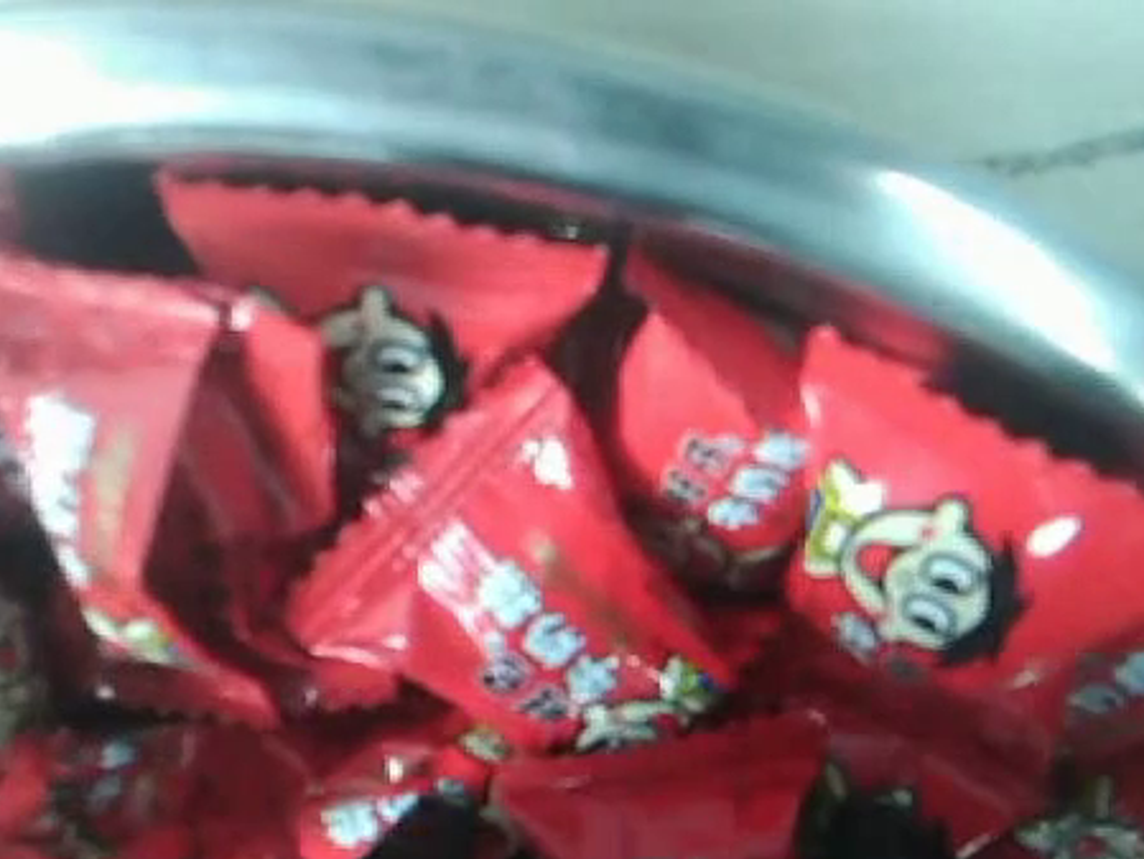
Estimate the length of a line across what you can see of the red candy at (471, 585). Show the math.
Real size ≈ 2.7 cm
Edge pixels: (404, 467), (562, 744)
Size in the image = √((562 - 404)² + (744 - 467)²) = 319 px
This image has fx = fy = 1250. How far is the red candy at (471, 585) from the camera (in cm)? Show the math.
Distance from the camera = focal length · real size / size in the image = 1250 · 2.7 / 319 = 10.6 cm
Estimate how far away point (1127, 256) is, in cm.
7.5
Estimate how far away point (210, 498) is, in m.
0.092
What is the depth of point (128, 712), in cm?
10.9
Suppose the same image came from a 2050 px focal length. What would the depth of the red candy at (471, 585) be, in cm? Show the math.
Distance from the camera = focal length · real size / size in the image = 2050 · 2.7 / 319 = 17.4 cm
